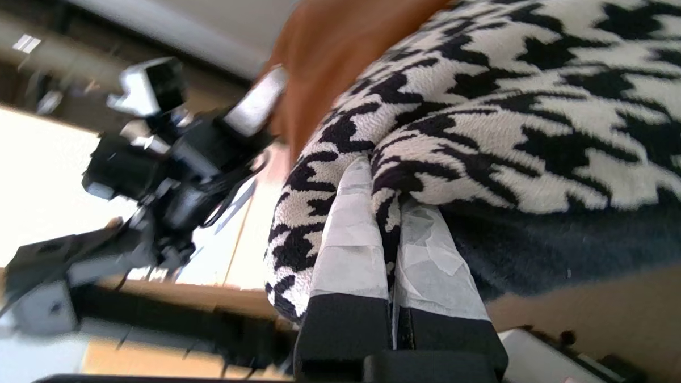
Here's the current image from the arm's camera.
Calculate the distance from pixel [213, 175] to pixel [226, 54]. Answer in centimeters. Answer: ~32.4 centimeters
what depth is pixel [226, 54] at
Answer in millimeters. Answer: ~588 millimeters
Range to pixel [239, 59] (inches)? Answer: ~23.4 inches
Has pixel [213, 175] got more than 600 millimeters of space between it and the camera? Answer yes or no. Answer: No
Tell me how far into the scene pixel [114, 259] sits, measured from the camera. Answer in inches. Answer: ~16.4 inches
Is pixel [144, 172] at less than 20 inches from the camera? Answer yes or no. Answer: Yes
